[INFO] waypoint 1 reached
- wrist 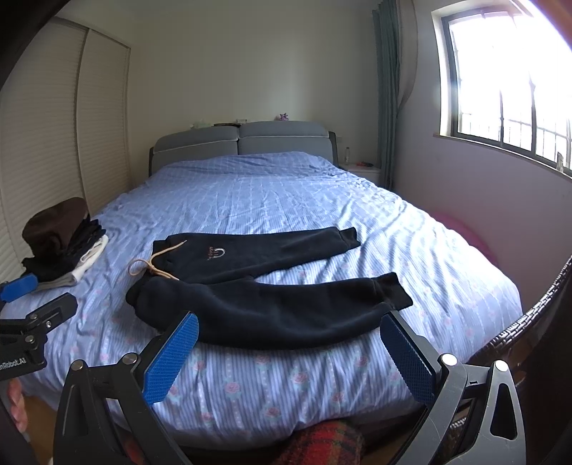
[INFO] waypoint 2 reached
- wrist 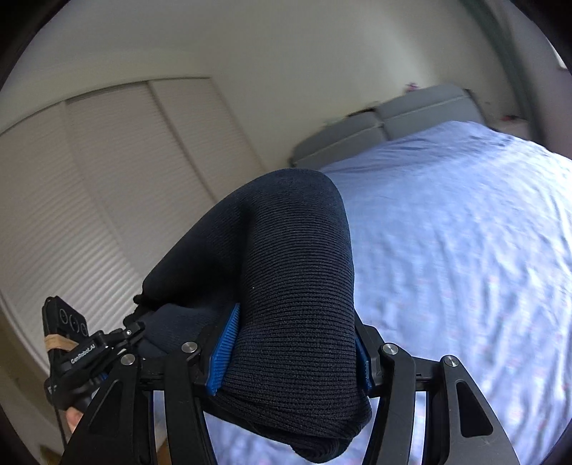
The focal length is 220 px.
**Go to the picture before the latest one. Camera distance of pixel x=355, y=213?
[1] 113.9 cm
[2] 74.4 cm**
[2] 74.4 cm

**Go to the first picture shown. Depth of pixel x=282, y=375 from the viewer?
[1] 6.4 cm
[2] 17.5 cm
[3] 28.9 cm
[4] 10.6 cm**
[3] 28.9 cm

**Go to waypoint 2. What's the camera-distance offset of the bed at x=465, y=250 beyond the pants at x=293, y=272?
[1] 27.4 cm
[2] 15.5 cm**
[1] 27.4 cm

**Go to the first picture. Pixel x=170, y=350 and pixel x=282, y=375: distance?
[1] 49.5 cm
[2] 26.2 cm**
[2] 26.2 cm

